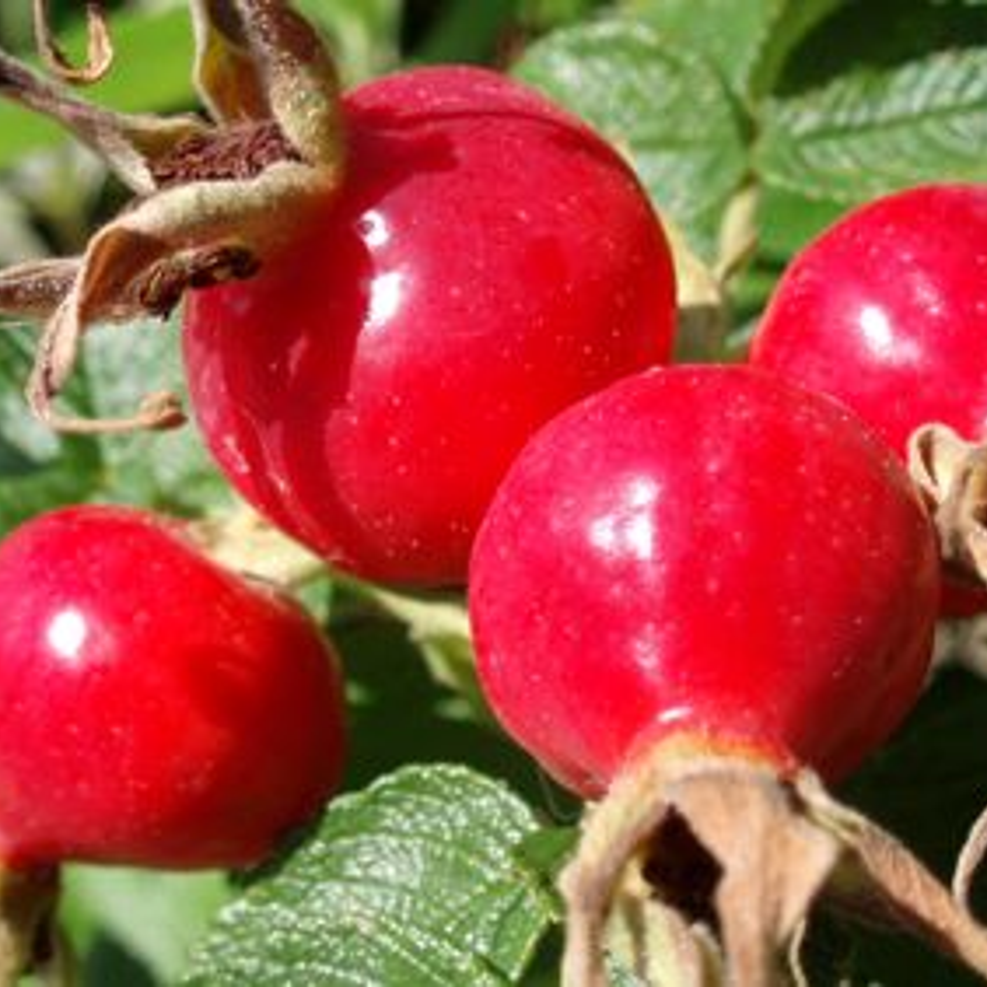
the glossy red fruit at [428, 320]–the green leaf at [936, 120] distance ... 55 millimetres
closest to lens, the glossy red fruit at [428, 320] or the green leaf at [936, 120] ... the glossy red fruit
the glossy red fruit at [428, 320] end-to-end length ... 24 millimetres
